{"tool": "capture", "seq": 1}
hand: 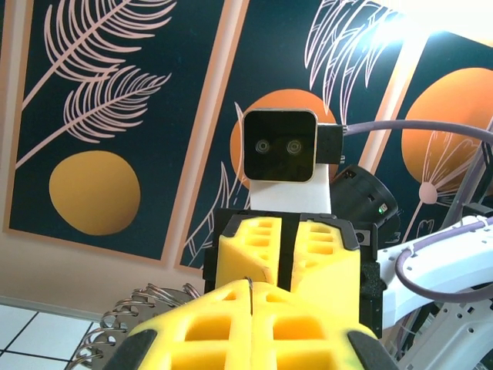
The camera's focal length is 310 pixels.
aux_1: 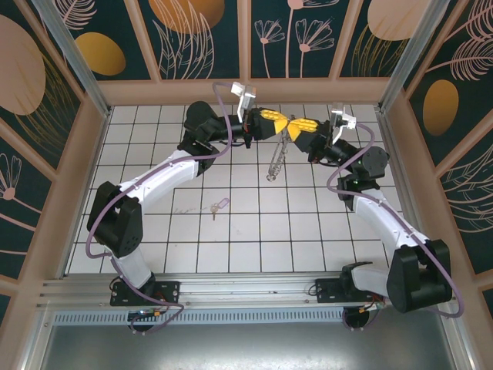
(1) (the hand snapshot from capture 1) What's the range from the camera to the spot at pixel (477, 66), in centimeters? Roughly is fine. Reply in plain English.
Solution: The range from the camera to the spot at pixel (477, 66) is 61cm.
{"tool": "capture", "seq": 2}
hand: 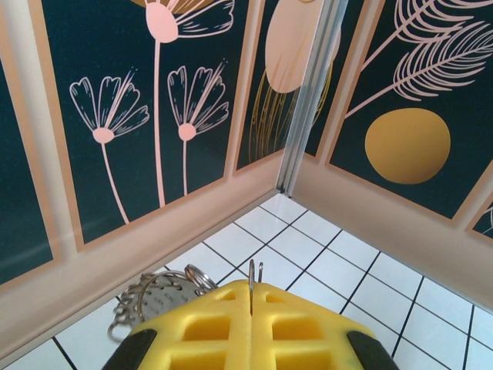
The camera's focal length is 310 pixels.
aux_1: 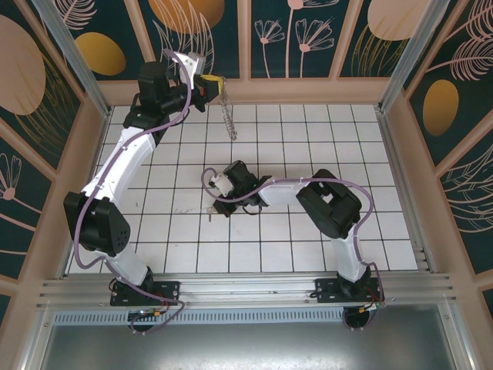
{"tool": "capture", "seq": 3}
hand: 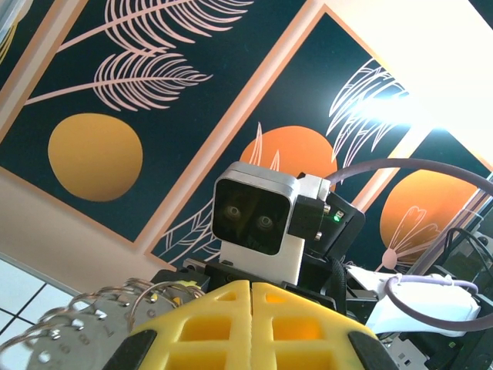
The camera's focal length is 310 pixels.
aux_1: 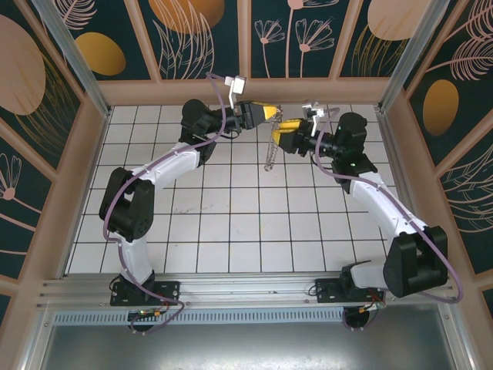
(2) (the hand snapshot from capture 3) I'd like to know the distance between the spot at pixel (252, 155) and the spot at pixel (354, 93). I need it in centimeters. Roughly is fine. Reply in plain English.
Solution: The spot at pixel (252, 155) and the spot at pixel (354, 93) sit about 25cm from each other.
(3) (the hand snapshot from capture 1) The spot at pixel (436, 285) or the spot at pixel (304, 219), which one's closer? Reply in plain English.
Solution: Of the spot at pixel (436, 285) and the spot at pixel (304, 219), the one nearer the lens is the spot at pixel (304, 219).
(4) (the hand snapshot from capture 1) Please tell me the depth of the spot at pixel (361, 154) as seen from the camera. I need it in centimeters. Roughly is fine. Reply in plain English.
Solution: The spot at pixel (361, 154) is at a depth of 64cm.
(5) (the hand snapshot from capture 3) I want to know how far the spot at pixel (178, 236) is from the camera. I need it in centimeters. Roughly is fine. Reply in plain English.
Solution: From where the picture was taken, the spot at pixel (178, 236) is about 66cm away.
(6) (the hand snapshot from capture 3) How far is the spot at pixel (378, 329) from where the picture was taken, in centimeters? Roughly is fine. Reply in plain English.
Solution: The depth of the spot at pixel (378, 329) is 31cm.
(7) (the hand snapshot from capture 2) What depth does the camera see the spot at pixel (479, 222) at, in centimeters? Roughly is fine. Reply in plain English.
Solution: The image puts the spot at pixel (479, 222) at a depth of 64cm.
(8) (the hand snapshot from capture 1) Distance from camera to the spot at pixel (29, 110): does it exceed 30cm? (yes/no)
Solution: yes
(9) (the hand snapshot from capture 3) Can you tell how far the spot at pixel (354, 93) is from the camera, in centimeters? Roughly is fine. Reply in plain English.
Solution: Looking through the camera, the spot at pixel (354, 93) is about 63cm away.
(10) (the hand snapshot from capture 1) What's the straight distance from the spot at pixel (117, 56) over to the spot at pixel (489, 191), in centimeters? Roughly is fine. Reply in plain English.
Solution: In the real scene, the spot at pixel (117, 56) and the spot at pixel (489, 191) are separated by 80cm, point to point.
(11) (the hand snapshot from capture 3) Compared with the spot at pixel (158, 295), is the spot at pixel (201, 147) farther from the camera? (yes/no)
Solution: yes
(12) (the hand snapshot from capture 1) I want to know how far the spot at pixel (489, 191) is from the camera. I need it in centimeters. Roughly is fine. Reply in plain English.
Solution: The distance between the camera and the spot at pixel (489, 191) comes out to 65cm.
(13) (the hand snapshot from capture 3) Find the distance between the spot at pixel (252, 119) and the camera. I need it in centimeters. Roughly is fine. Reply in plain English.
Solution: Seen from the camera, the spot at pixel (252, 119) lies at a depth of 62cm.
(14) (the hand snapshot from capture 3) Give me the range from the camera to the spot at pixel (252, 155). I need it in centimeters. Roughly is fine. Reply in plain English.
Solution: The scene depth at the spot at pixel (252, 155) is 64cm.
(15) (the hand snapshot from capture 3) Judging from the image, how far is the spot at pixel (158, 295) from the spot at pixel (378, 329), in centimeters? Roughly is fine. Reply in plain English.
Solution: The straight-line distance between the spot at pixel (158, 295) and the spot at pixel (378, 329) is 26cm.
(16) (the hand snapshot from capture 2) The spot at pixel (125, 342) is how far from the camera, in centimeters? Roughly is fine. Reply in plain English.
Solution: The depth of the spot at pixel (125, 342) is 6cm.
